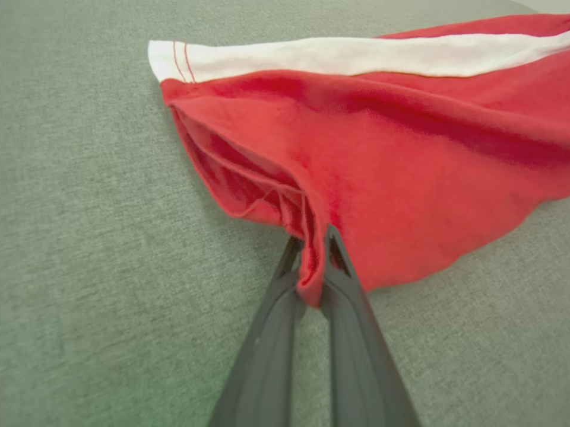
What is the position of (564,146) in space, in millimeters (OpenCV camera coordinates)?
(149, -37, 137)

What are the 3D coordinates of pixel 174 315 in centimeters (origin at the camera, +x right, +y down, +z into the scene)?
(-3.9, 3.7, 10.4)

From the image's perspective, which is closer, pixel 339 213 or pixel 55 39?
pixel 339 213

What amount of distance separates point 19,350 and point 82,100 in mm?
119

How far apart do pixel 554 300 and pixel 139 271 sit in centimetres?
19.8

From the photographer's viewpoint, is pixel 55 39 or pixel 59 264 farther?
pixel 55 39

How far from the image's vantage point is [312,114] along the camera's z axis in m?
0.143

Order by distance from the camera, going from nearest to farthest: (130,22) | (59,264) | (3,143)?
(59,264), (3,143), (130,22)

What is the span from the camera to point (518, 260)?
0.143 meters

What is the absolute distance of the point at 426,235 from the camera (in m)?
0.123

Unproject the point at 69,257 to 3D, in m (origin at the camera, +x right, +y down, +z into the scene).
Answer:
(-0.078, 0.016, 0.108)

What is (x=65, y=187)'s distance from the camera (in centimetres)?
12.3

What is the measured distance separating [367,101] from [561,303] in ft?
0.483

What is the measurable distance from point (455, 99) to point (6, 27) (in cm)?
27.7

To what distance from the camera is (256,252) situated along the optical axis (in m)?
0.121

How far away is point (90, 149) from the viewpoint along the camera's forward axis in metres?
0.135

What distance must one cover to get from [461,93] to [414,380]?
0.155 meters

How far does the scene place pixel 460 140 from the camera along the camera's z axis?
0.144 m

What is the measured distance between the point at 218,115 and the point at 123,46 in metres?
0.108

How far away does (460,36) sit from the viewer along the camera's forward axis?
174 millimetres

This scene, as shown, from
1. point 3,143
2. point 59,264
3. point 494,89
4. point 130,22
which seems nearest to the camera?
point 59,264

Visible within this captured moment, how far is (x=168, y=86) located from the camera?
140 mm
